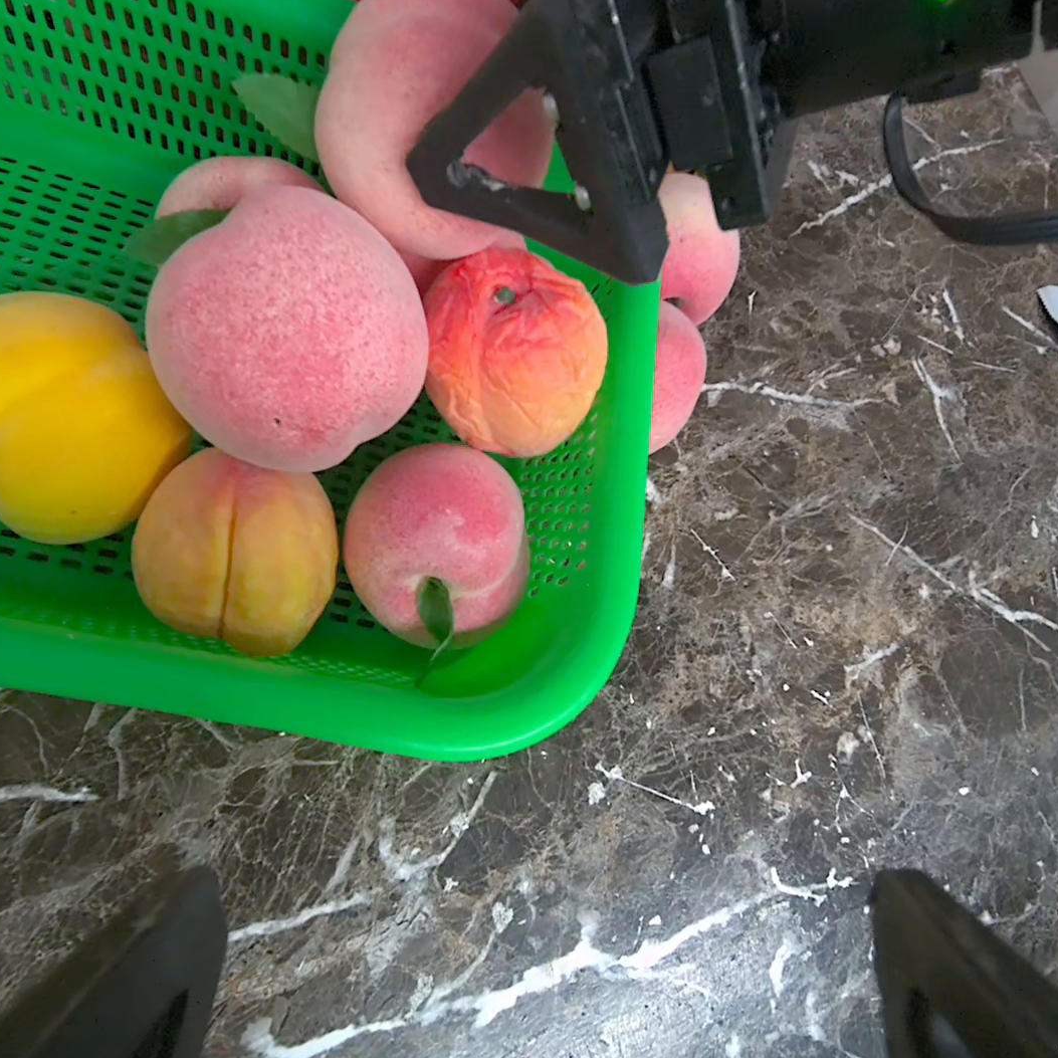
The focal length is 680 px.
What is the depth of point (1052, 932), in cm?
36.7
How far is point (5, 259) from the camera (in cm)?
29.6
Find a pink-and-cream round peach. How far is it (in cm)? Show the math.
Pixel: (284, 337)
Opposite edges: (188, 421), (391, 247)
Size in pixels = sqrt((391 - 188)**2 + (421 - 247)**2) = 267 px
Real size ~ 7.8 cm
Distance = focal length * real size / size in pixels = 680 * 7.8 / 267 = 19.9 cm
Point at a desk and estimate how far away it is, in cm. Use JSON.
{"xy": [837, 543], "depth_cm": 39.8}
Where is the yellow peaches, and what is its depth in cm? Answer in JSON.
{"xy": [53, 407], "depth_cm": 21.7}
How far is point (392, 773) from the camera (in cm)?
29.0
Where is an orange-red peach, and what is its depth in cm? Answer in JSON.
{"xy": [515, 357], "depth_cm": 23.9}
